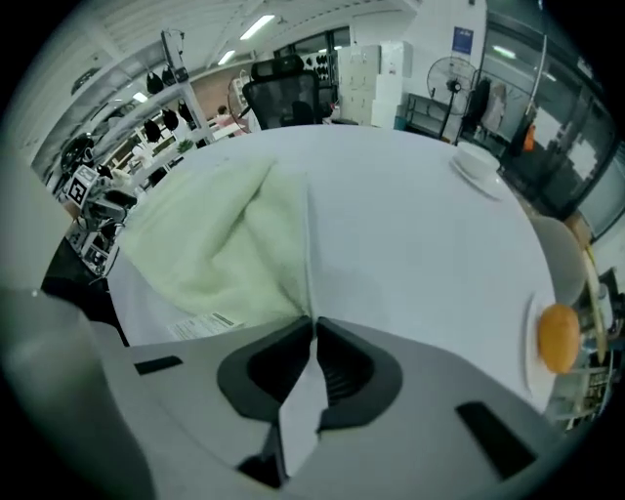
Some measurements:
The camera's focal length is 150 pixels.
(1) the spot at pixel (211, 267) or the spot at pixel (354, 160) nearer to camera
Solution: Looking at the spot at pixel (211, 267) and the spot at pixel (354, 160), what sits nearer the lens is the spot at pixel (211, 267).
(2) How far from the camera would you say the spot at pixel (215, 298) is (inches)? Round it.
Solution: The spot at pixel (215, 298) has a depth from the camera of 5 inches.
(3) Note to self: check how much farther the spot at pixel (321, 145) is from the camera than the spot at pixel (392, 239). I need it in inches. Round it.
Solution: Depth-wise, the spot at pixel (321, 145) exceeds the spot at pixel (392, 239) by 6 inches.
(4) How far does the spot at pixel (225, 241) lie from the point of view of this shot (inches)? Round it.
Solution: From the lens, the spot at pixel (225, 241) is about 7 inches away.
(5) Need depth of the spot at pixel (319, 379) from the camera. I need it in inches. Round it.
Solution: The camera sees the spot at pixel (319, 379) at a depth of 4 inches.
